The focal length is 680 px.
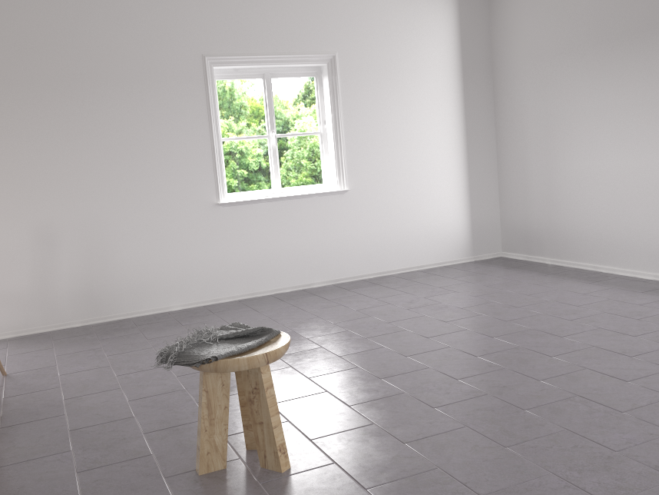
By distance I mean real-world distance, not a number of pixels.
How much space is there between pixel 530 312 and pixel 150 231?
9.98 feet

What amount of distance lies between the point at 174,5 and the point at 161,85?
2.16 feet

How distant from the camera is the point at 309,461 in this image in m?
2.66

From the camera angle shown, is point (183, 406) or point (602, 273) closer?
point (183, 406)

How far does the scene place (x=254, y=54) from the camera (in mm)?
5813

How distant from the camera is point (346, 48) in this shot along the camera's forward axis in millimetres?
6160

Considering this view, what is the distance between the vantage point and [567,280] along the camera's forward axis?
560cm

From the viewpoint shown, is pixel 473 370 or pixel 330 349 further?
pixel 330 349

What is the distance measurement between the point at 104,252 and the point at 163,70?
155cm

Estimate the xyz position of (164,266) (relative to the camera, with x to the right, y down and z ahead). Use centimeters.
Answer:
(-137, 16, 566)

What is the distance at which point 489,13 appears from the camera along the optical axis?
6.75 meters

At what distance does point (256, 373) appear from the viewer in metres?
2.57

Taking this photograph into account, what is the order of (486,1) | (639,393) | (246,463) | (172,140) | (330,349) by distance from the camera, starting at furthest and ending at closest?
(486,1), (172,140), (330,349), (639,393), (246,463)

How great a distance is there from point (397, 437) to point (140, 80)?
3836 mm

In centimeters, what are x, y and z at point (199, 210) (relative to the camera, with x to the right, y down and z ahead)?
(-110, -31, 574)

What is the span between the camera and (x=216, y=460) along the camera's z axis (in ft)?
8.65

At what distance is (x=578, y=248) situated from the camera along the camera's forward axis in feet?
19.9

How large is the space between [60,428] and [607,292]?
385 cm

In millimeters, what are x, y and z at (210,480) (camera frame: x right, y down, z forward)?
(-447, 874, 2567)

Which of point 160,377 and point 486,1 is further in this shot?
point 486,1

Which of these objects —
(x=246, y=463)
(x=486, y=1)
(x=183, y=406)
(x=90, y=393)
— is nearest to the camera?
(x=246, y=463)

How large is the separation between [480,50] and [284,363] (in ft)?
13.8

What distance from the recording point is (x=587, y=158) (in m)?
5.84
